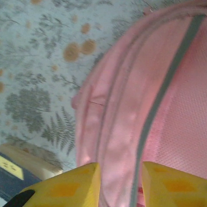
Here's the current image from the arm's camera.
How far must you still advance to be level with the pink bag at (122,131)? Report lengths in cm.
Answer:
The pink bag at (122,131) is 6.9 centimeters ahead.
